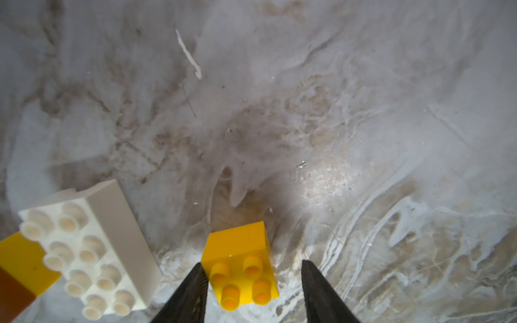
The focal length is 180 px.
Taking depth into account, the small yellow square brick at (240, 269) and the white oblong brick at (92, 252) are 67 mm apart.
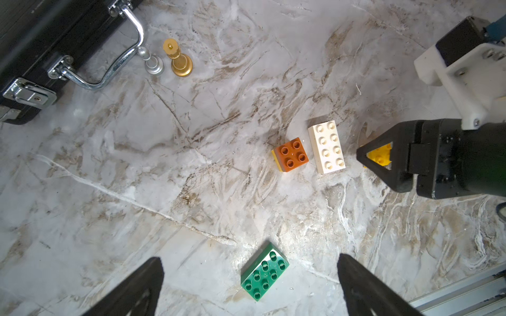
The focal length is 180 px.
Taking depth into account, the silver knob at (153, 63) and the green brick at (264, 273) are 304 mm apart.
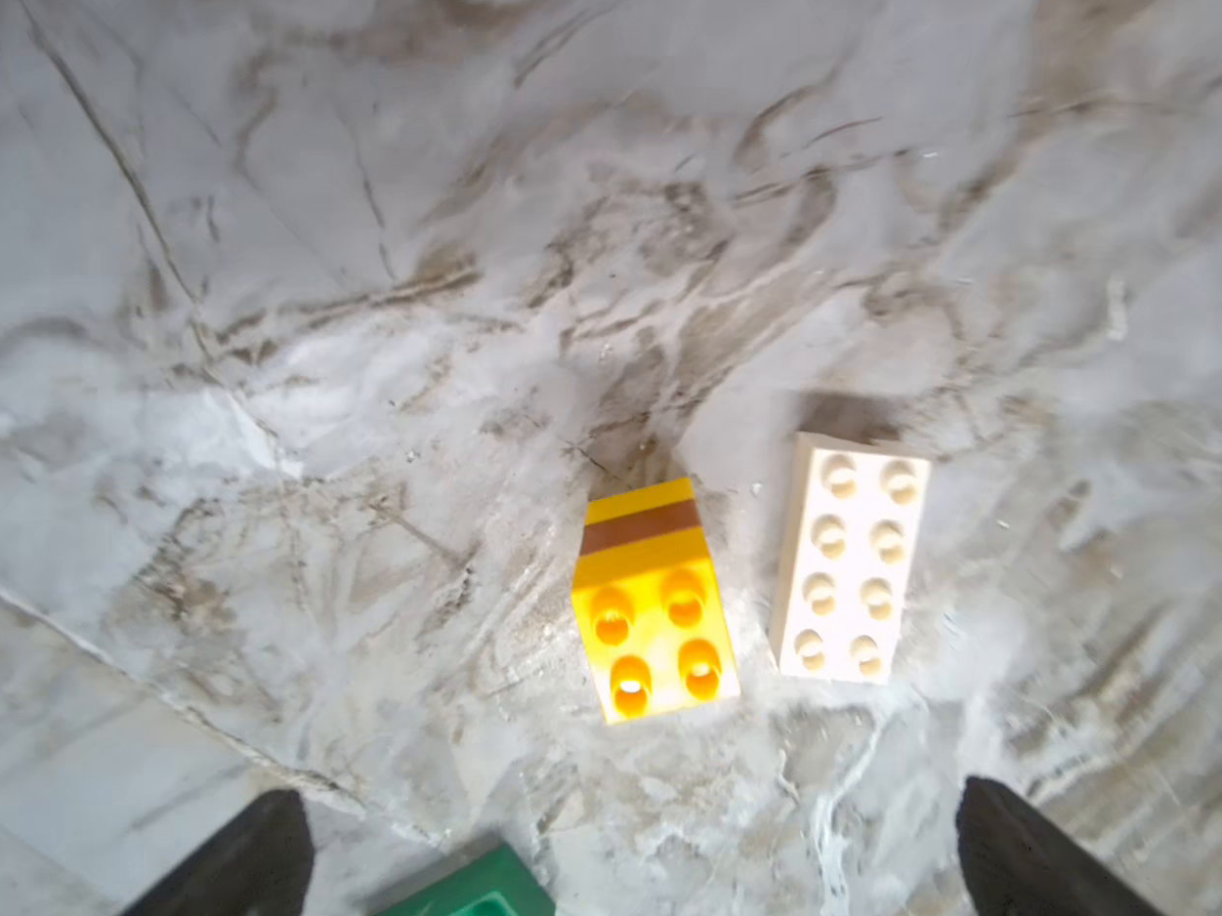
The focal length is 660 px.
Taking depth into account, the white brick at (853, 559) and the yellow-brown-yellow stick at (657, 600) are 67 mm apart.
